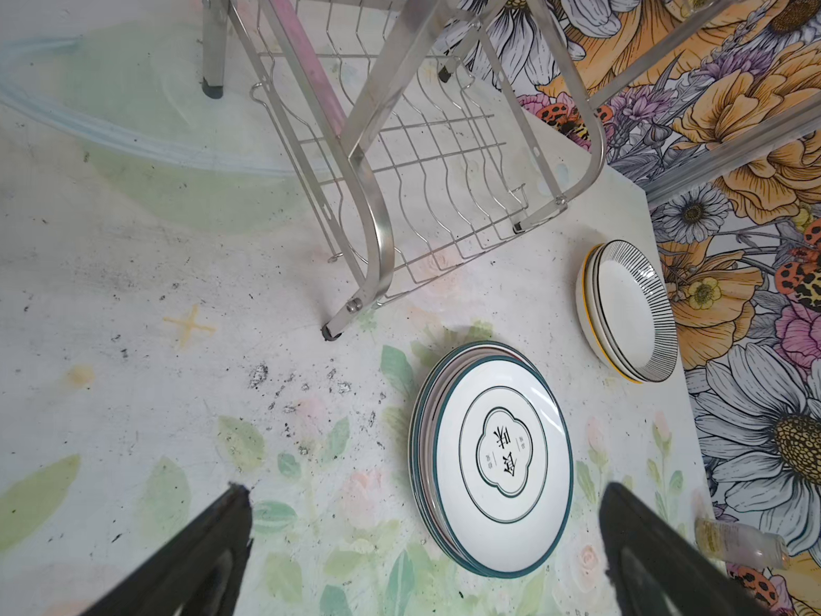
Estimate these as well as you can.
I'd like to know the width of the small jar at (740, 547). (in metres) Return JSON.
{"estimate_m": 0.053}

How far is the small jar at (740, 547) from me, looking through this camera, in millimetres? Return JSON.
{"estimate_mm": 511}

